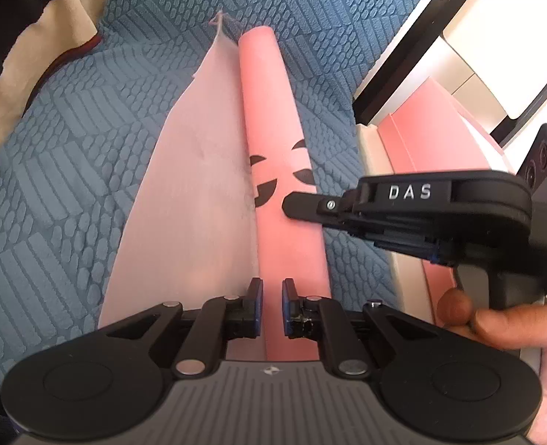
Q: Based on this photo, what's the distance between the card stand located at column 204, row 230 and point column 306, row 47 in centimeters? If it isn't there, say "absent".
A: absent
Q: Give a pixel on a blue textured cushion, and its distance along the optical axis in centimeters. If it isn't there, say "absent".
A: column 70, row 166, 18.5 cm
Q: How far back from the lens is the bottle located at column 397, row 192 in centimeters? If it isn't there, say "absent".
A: absent
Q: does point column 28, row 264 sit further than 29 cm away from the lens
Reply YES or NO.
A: NO
